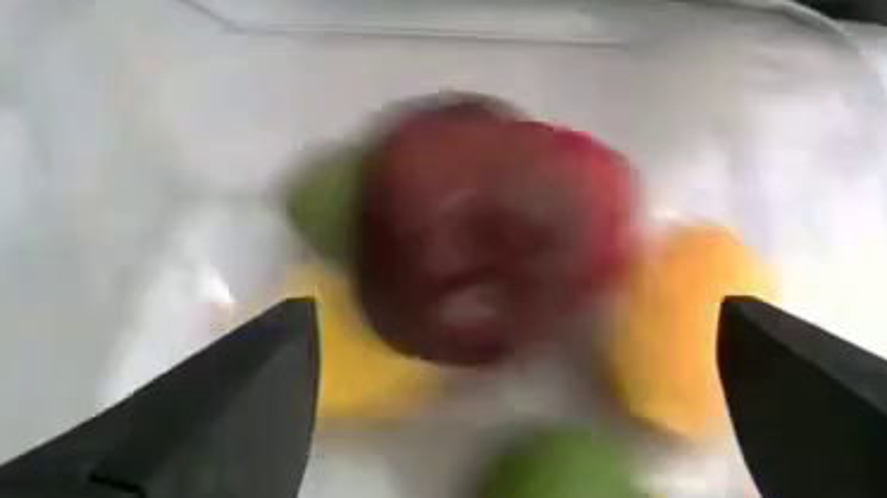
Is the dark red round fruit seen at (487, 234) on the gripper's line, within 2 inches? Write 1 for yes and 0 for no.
1
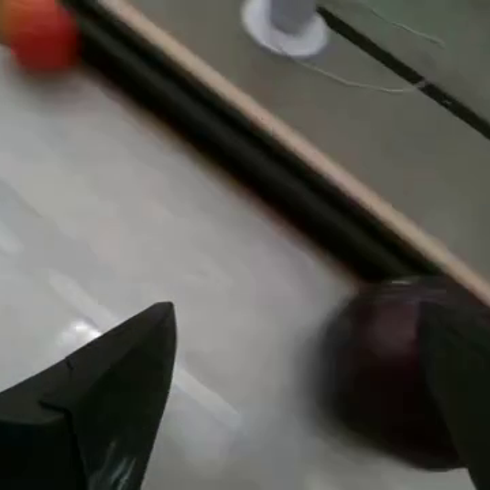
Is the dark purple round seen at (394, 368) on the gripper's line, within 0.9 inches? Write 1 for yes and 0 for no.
0
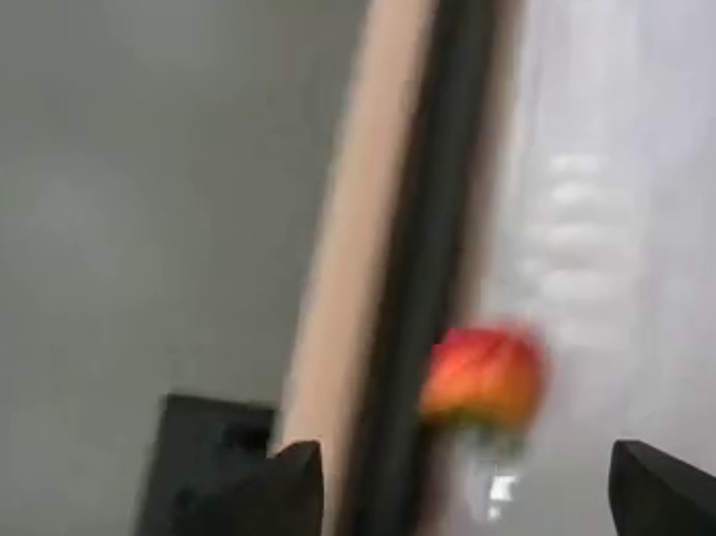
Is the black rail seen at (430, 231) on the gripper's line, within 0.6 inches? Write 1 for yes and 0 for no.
0
